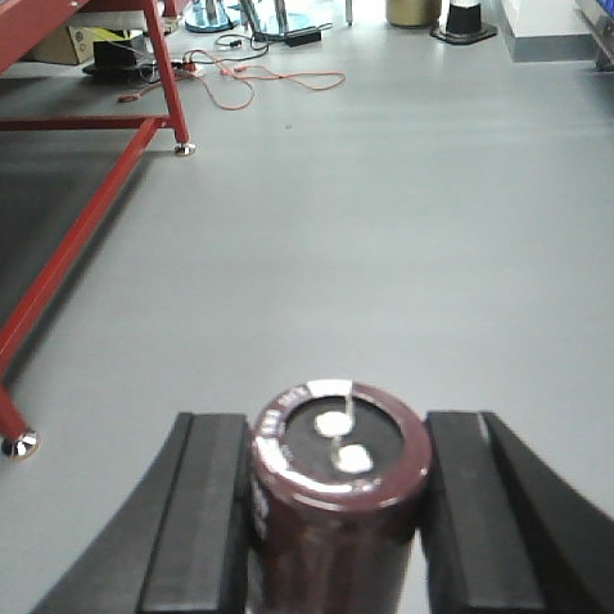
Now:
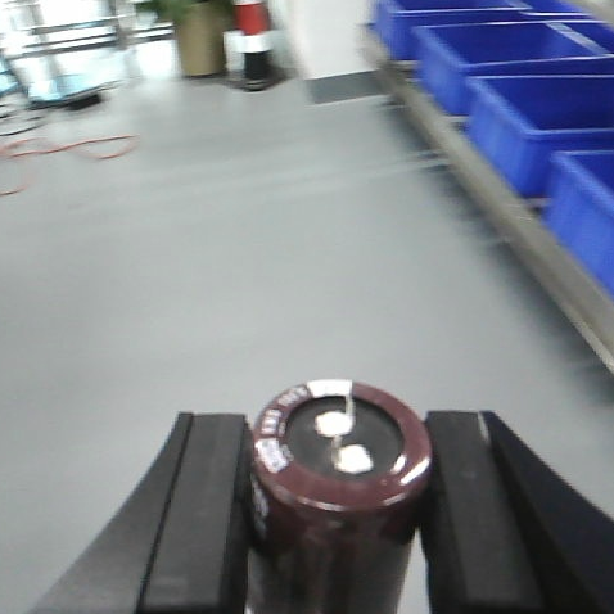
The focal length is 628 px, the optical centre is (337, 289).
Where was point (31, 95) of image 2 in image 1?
[257, 28]
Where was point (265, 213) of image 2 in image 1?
[452, 155]
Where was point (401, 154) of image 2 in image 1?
[599, 118]
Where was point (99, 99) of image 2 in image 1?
[315, 38]
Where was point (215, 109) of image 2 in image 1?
[419, 57]
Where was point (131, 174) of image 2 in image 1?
[336, 106]
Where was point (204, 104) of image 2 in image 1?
[411, 52]
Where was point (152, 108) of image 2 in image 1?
[362, 50]
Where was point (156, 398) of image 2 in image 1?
[334, 291]
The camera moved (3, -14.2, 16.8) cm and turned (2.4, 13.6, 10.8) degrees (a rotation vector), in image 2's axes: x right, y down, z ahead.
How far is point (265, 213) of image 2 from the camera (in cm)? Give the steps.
Match in image 1: (452, 155)
Lens distortion: small
With the camera's turn undone = (452, 155) rotated by (-2.4, -13.6, -10.8) degrees = (278, 179)
Disparity in y = 179 - 213 = -34 px
Pixels from centre = 179 - 289 = -110 px
Depth = (focal length * move down - pixels from centre * move ahead) / disparity = (628 * (-14.2) - (-110) * 16.8) / (-34) = (-8917.6 - (-1848)) / (-34) = -7069.6 / (-34) = 207.9 cm
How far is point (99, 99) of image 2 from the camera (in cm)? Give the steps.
Match in image 1: (315, 38)
Lens distortion: small
With the camera's turn undone = (315, 38) rotated by (-2.4, -13.6, -10.8) degrees = (117, 80)
Disparity in y = 80 - 99 = -19 px
Pixels from centre = 80 - 289 = -209 px
Depth = (focal length * move down - pixels from centre * move ahead) / disparity = (628 * (-14.2) - (-209) * 16.8) / (-19) = (-8917.6 - (-3511.2)) / (-19) = -5406.4 / (-19) = 284.5 cm
